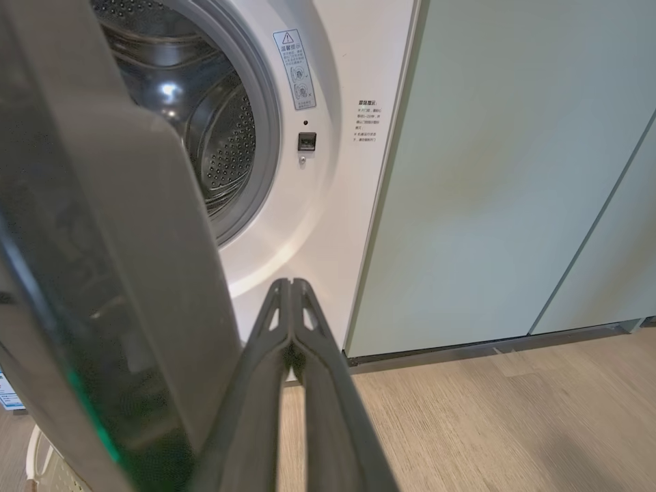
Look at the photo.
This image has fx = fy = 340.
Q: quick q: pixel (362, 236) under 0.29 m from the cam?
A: No
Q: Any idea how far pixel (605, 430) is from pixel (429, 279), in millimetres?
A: 496 mm
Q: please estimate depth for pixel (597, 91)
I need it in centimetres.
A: 45.1 cm
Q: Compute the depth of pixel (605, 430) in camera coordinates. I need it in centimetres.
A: 68.4 cm
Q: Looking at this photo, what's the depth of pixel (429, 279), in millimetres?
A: 572 mm
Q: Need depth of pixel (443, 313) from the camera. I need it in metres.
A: 0.638 m
